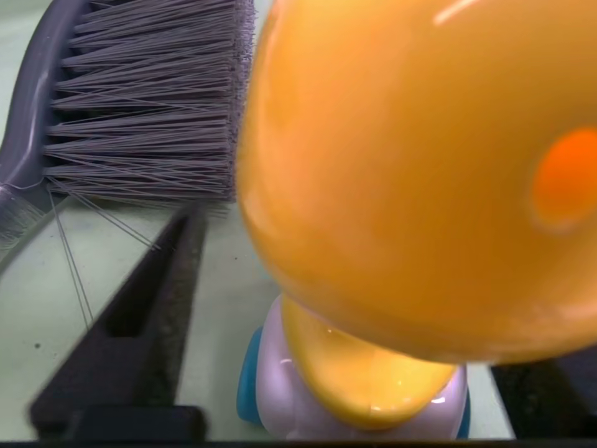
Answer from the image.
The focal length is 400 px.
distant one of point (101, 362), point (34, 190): point (34, 190)
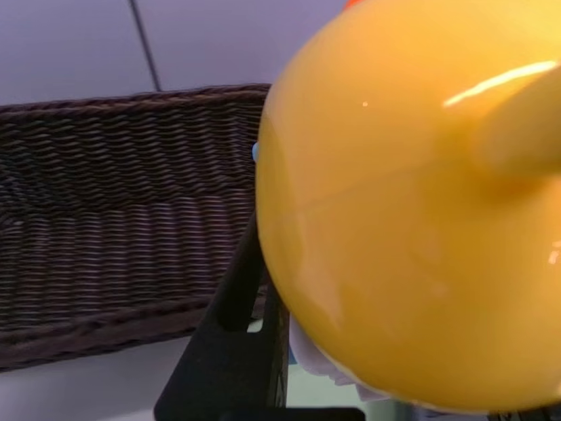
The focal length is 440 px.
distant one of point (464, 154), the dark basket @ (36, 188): the dark basket @ (36, 188)
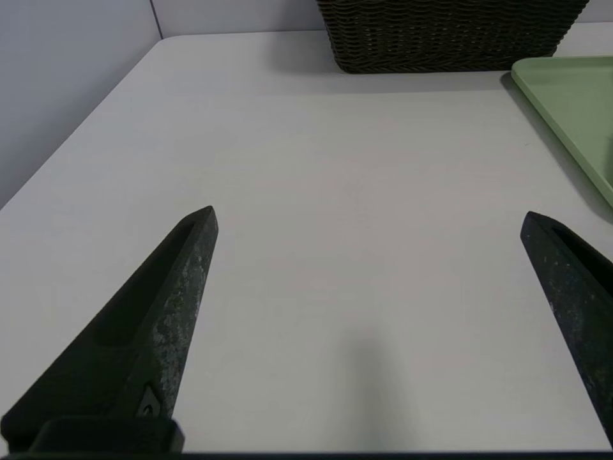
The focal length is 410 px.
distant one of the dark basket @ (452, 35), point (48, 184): the dark basket @ (452, 35)
